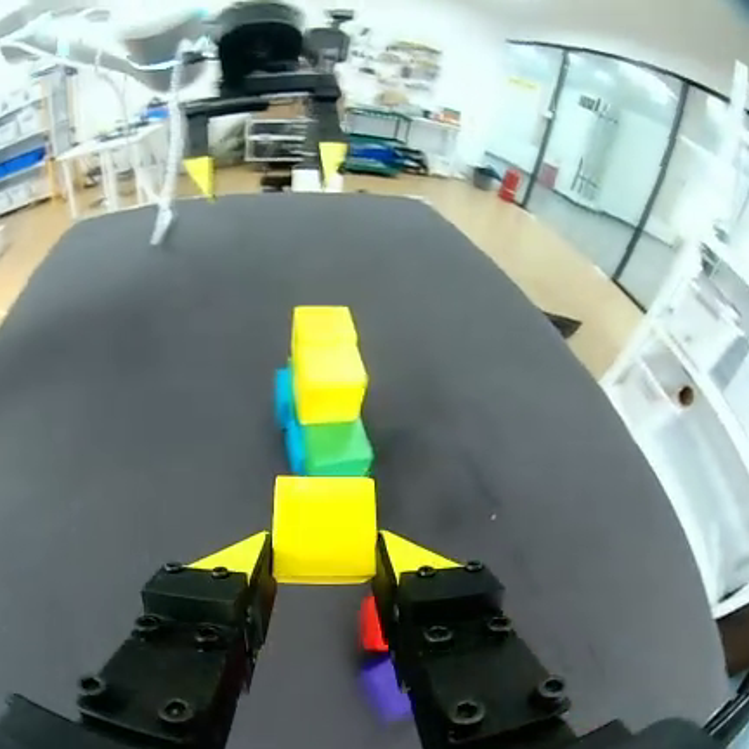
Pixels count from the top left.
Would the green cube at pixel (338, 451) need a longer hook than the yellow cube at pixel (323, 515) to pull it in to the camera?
Yes
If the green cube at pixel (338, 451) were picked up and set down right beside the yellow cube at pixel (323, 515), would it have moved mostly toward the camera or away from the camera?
Toward the camera
